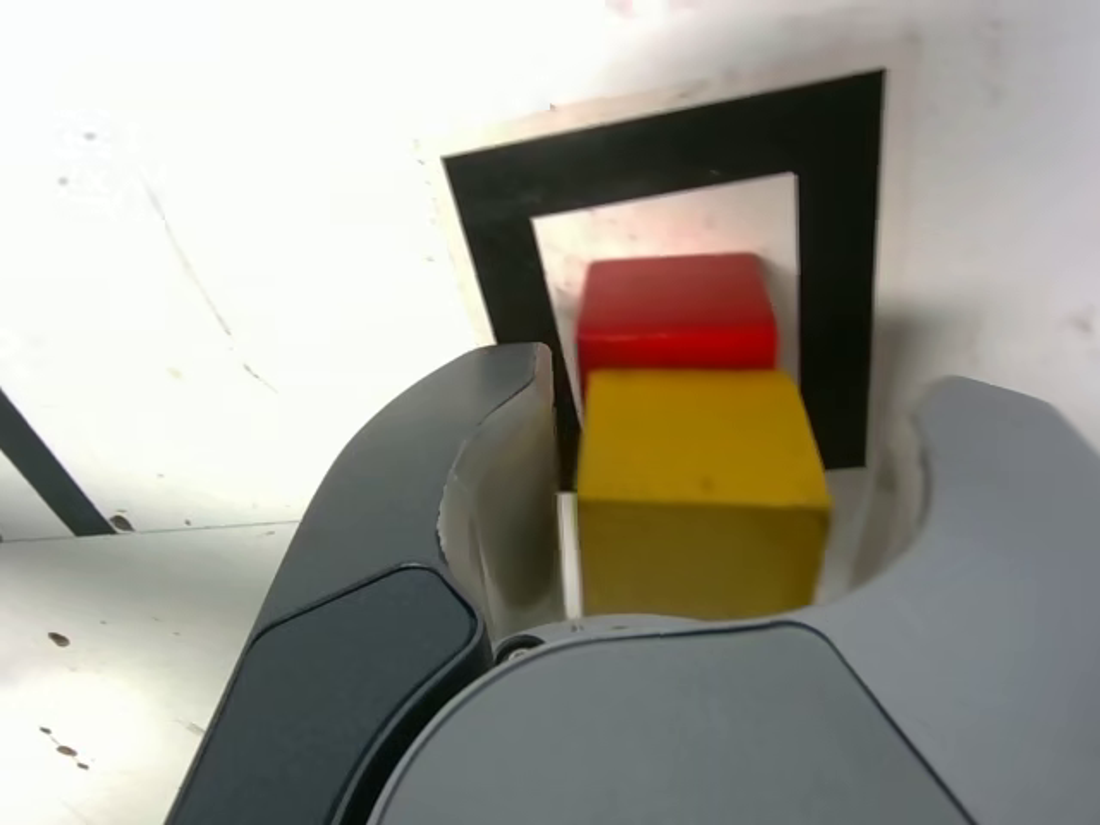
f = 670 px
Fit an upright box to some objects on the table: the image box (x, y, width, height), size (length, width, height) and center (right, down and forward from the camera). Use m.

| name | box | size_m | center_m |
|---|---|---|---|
| red cube | [578, 254, 201, 134] | [0.040, 0.011, 0.039] | [0.028, -0.024, 0.151] |

